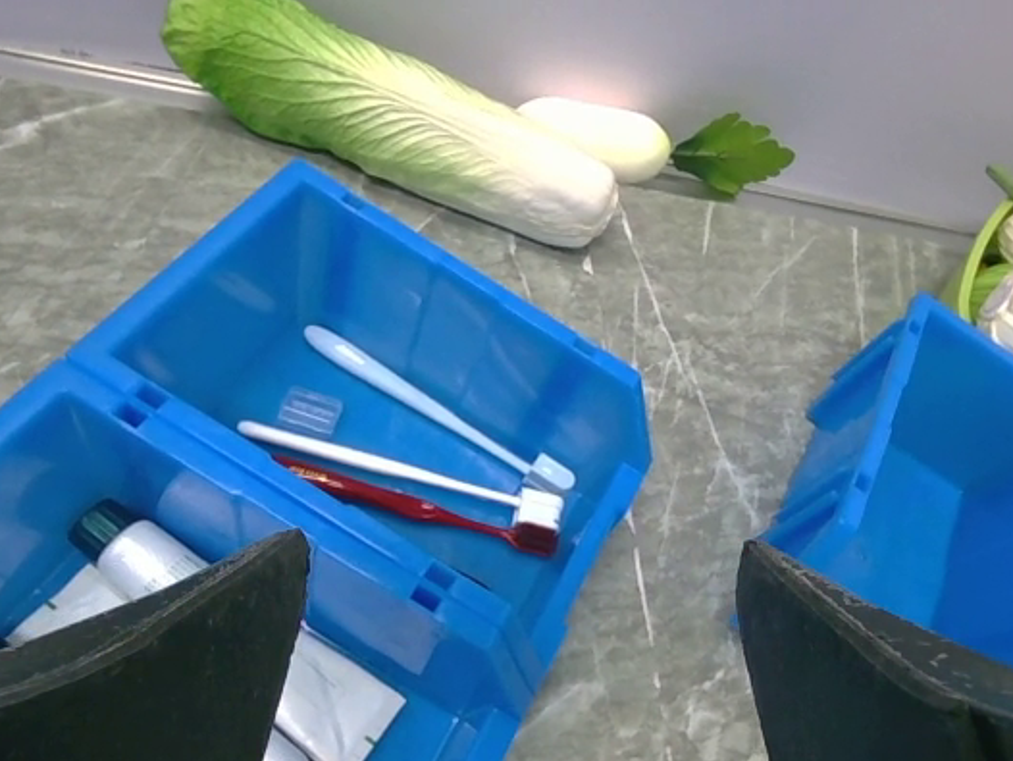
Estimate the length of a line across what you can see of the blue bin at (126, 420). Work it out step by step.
Actual span ≈ 23.9 cm
Edges: (42, 373), (538, 684)
Span in the image = √((538 - 42)² + (684 - 373)²) = 585 px
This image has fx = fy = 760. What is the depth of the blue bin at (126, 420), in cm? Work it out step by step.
Distance = focal length · actual span / span in the image = 760 · 23.9 / 585 = 31.0 cm
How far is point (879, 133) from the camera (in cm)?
63.1
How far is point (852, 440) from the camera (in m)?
0.45
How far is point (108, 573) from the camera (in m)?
0.34
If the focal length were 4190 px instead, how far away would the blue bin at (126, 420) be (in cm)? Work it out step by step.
Distance = focal length · actual span / span in the image = 4190 · 23.9 / 585 = 171.2 cm
